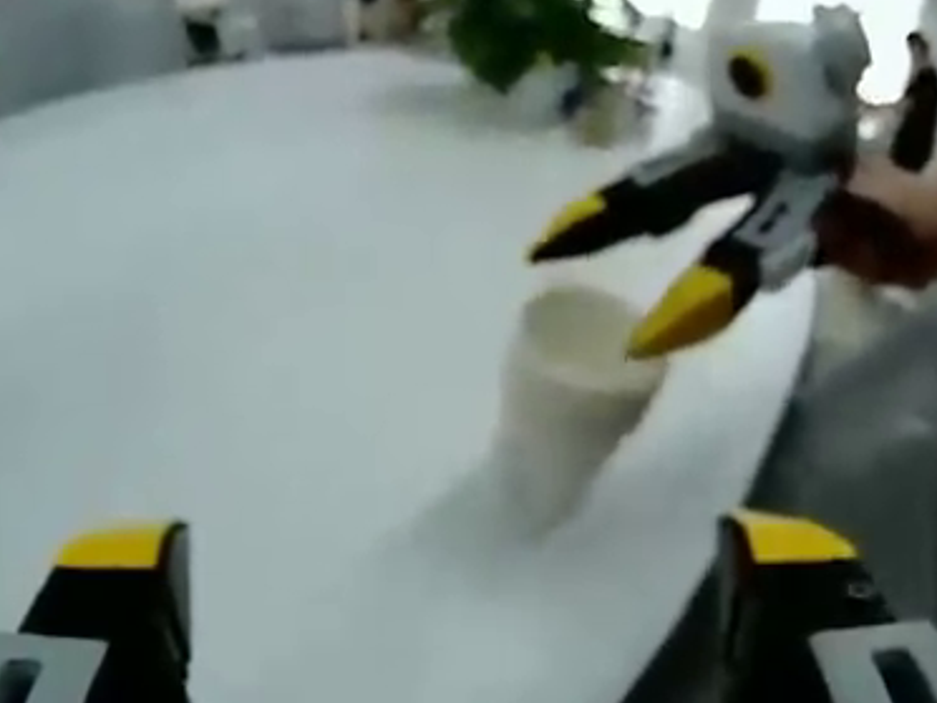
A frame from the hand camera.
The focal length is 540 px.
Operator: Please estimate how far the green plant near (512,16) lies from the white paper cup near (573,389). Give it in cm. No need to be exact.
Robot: 70 centimeters
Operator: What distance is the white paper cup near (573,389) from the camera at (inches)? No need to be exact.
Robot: 8 inches
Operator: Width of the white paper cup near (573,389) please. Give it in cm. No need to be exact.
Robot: 6 centimeters
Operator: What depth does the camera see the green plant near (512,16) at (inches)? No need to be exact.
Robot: 29 inches
